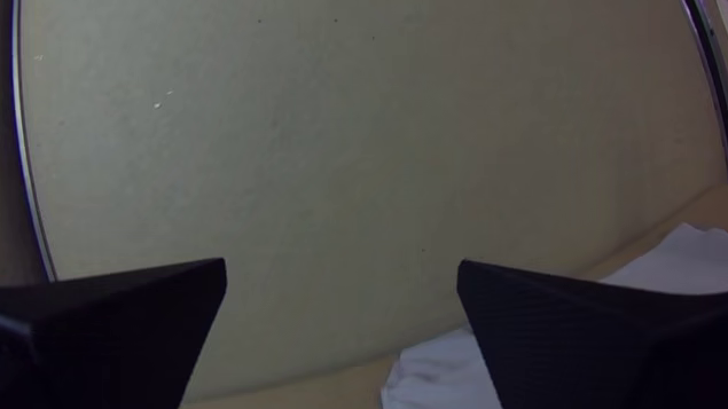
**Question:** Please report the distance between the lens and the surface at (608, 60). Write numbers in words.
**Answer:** Sixty-four centimetres

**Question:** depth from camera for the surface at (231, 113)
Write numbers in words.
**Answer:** Fifty-five centimetres

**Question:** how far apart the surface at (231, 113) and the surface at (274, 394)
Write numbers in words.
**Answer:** Forty-one centimetres

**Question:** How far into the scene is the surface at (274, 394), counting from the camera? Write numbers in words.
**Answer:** Fifty centimetres

